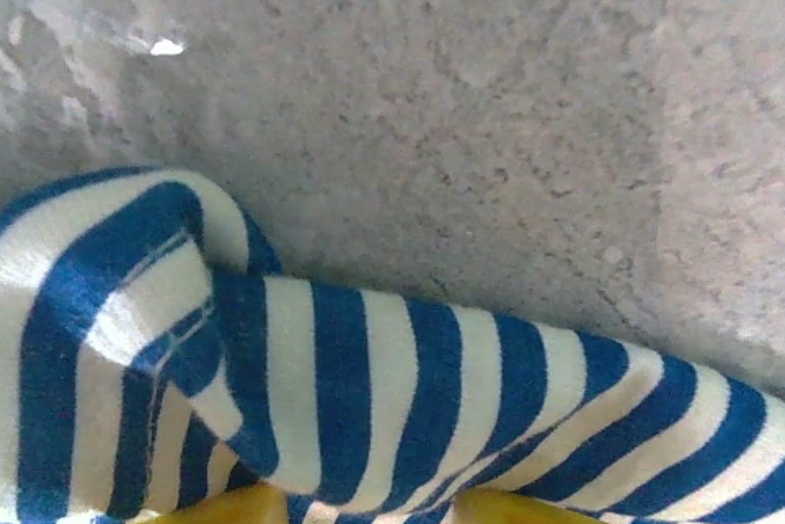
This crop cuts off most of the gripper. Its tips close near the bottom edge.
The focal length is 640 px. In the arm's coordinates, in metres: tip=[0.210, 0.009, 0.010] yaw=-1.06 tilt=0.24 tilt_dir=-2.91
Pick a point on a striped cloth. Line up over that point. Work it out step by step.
Striped cloth: at (119, 358)
Where the gripper would land: (371, 519)
Offset right in the picture ≈ -0.021 m
Offset up in the picture ≈ 0.044 m
Picture right, in the arm's axes = (cos(yaw), sin(yaw)) = (cos(-1.06), sin(-1.06)) = (0.489, -0.872)
Picture up, in the arm's axes = (-sin(yaw), cos(yaw)) = (0.872, 0.489)
Move = offset right × picture right + offset up × picture up = -0.021 × (0.489, -0.872) + 0.044 × (0.872, 0.489) = (0.028, 0.040) m
New position = tip + move = (0.210, 0.009) + (0.028, 0.040) = (0.238, 0.049) m
Distance to move = √(0.028² + 0.040²) = 0.049 m
Lined up before moving (within 0.02 m)? 0.049 ≥ 0.02, so no
